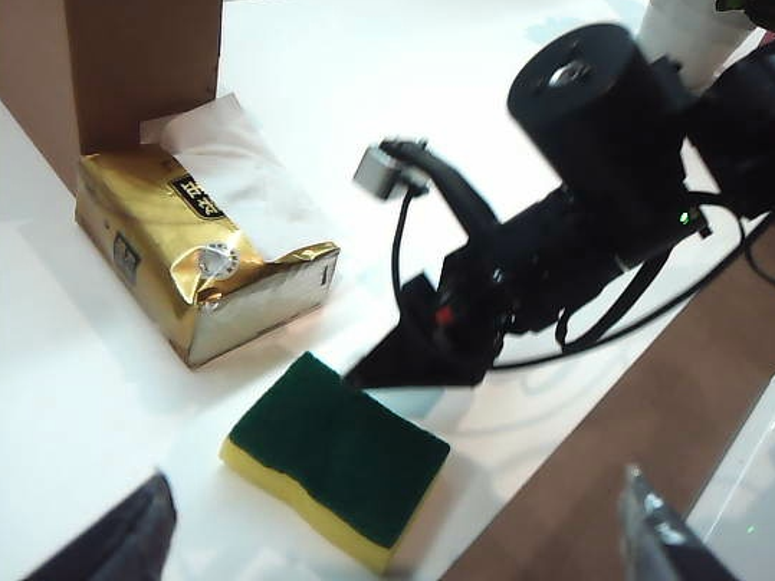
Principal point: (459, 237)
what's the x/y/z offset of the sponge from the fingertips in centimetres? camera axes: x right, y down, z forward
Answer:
(-6.7, 7.0, 24.9)
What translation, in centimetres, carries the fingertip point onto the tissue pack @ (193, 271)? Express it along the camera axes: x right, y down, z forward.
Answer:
(-13.8, -2.0, 26.7)
